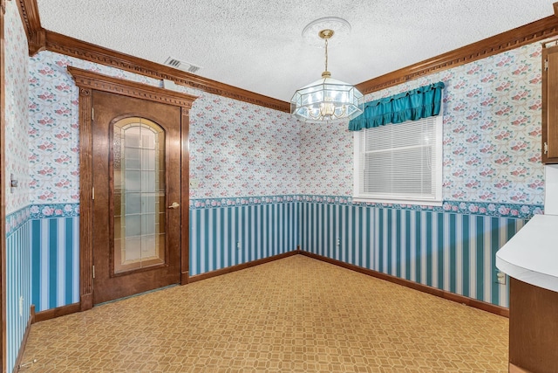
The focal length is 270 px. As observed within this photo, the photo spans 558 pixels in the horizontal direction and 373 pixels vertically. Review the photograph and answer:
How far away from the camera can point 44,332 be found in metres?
2.30

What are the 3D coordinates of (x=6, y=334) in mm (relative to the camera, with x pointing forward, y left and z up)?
(1511, 1535, -830)

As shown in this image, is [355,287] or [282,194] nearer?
[355,287]

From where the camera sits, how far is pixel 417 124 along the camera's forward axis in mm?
3324

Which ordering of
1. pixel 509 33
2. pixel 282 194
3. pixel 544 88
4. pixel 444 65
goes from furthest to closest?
pixel 282 194, pixel 444 65, pixel 509 33, pixel 544 88

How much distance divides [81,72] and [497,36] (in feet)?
13.2

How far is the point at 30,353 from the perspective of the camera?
2.02 m

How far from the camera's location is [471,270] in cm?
280

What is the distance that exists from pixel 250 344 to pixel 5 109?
7.38 feet

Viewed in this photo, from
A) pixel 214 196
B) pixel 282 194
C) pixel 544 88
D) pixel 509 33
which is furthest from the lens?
pixel 282 194

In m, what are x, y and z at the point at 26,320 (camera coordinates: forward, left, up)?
(2.20, 2.07, -1.10)

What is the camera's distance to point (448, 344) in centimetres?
213

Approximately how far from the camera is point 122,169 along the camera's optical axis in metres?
2.96

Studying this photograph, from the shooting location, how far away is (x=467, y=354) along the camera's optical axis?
2.01m

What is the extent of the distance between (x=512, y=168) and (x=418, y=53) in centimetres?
149

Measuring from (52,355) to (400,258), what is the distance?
3549 millimetres

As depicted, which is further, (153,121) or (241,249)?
(241,249)

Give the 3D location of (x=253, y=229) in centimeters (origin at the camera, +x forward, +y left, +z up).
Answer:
(421, 40, -67)

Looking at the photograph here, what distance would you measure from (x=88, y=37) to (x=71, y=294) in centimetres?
252

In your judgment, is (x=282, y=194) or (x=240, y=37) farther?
(x=282, y=194)

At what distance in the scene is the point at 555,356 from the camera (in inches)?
40.4

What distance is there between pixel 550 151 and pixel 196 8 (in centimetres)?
286

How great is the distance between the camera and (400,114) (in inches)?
133
